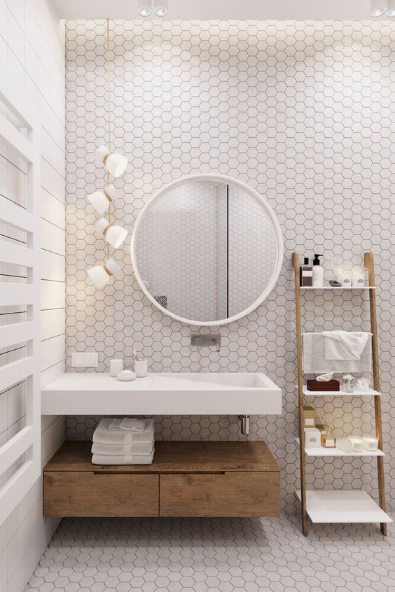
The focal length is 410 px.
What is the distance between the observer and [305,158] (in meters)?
2.59

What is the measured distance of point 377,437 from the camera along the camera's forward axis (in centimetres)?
243

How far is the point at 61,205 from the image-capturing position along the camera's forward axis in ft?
8.04

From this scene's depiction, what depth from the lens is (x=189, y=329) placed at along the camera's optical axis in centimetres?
255

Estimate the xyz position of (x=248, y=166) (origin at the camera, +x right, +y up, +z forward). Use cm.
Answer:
(32, 82, 257)

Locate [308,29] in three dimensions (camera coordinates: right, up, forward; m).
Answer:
(0.70, 1.69, 2.58)

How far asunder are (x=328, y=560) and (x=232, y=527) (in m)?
0.54

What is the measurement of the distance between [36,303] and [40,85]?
116 centimetres

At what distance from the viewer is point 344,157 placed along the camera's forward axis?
8.52 feet

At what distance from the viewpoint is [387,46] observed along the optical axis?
2.61m

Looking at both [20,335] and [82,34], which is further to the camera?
[82,34]

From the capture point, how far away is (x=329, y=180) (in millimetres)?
2592

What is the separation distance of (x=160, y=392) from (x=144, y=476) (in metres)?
0.45

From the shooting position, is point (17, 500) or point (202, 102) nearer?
point (17, 500)

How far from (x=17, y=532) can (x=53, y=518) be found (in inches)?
22.6

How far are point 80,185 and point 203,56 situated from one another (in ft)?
3.69

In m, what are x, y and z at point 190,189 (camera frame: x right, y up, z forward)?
(-0.05, 0.66, 2.52)

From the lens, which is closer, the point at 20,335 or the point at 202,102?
the point at 20,335

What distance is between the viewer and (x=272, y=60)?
2.58 m

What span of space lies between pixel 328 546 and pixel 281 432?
2.10 ft

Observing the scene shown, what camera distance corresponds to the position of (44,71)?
2141 mm
